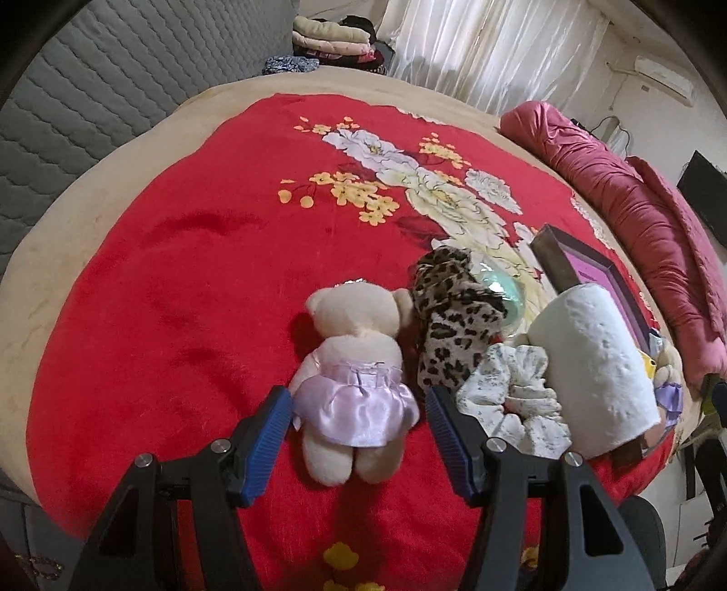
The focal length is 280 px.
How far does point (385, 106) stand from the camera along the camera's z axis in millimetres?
516

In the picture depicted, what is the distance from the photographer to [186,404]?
0.385 ft

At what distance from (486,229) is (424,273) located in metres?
0.19

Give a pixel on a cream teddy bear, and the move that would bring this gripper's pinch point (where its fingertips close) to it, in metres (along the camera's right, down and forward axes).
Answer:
[350, 337], offset (-0.005, -0.026, 0.004)

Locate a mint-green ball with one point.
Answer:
[500, 287]

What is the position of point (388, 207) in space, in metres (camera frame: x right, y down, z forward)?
(0.027, -0.108, 0.259)

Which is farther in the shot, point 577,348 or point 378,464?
point 577,348

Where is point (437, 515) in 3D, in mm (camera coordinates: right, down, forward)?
(42, 108, 121)

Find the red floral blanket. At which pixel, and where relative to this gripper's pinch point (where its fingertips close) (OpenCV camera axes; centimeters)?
(182, 273), offset (-12.2, -6.5, 3.1)

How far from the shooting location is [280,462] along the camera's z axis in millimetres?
117

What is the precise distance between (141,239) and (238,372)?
149 mm

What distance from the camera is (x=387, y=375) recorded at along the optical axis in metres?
0.13

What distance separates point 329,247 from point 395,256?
0.05 m

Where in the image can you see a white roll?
(600,364)

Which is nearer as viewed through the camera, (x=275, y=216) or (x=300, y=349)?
(x=300, y=349)

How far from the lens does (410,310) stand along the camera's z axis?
145 millimetres

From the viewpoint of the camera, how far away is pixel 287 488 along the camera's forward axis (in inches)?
4.39

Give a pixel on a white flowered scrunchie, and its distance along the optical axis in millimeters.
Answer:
(514, 391), 165 millimeters

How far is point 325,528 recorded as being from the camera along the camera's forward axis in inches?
4.16

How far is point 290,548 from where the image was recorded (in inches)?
3.76

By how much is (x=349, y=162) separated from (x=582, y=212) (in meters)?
0.67

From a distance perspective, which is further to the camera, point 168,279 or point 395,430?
point 168,279

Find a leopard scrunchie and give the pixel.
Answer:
(455, 314)
